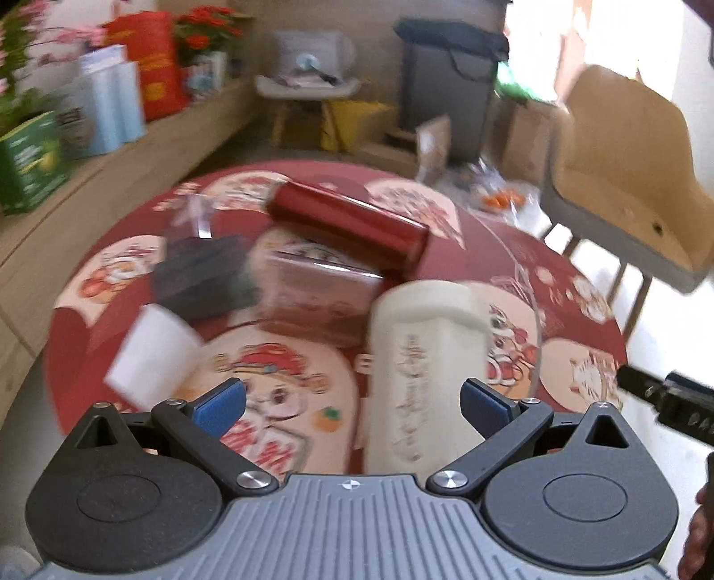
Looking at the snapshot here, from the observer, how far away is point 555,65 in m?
2.510

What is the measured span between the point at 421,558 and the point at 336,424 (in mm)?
206

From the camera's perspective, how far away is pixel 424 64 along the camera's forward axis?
1306 mm

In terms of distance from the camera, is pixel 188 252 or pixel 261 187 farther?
pixel 261 187

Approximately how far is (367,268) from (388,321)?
6.14 inches

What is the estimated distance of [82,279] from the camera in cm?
32.7

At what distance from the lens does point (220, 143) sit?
4.197ft

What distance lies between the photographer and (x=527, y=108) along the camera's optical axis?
1.384 m

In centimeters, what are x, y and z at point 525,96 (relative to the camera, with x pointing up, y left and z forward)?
(110.7, -93.1, 137.0)

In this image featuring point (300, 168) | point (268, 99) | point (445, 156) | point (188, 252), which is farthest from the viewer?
point (268, 99)

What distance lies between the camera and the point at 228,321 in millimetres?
297

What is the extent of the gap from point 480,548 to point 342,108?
1.740 metres

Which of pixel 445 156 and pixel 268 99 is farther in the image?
pixel 268 99

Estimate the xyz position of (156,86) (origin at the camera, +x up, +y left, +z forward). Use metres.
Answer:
(0.704, 0.642, 0.780)

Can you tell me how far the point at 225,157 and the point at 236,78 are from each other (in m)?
0.428

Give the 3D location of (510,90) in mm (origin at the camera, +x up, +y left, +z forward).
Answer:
(1181, -877, 1435)

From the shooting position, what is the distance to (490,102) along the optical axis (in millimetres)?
1426

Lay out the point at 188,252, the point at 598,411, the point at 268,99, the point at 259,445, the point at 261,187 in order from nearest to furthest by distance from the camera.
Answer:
the point at 598,411 < the point at 259,445 < the point at 188,252 < the point at 261,187 < the point at 268,99

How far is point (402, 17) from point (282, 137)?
891mm

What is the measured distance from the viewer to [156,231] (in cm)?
40.1

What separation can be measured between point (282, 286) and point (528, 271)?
411 millimetres

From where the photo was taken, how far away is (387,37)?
138.0cm

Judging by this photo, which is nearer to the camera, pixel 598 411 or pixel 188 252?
pixel 598 411
